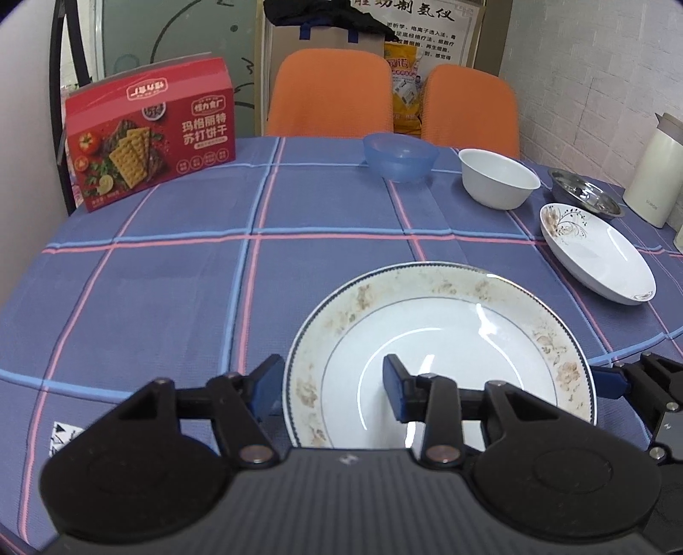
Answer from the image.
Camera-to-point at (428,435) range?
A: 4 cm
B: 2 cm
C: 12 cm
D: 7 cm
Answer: D: 7 cm
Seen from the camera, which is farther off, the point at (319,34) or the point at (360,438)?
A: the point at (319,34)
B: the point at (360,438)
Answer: A: the point at (319,34)
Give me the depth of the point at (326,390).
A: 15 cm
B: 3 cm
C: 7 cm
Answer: A: 15 cm
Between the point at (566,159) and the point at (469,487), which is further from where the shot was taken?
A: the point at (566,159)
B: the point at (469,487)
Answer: A: the point at (566,159)
